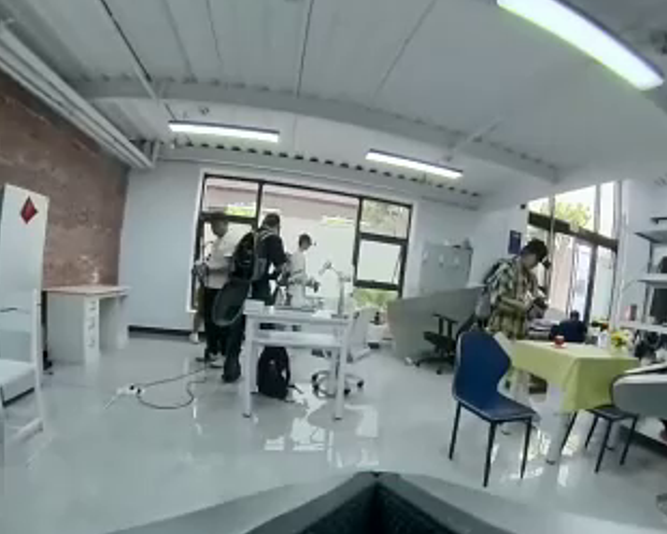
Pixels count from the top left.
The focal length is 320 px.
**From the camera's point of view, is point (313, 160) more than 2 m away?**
Yes

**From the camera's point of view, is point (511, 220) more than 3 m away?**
Yes

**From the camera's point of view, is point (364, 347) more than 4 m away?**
No

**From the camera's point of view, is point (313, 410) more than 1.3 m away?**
Yes

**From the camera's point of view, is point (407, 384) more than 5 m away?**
No

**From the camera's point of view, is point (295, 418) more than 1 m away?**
Yes

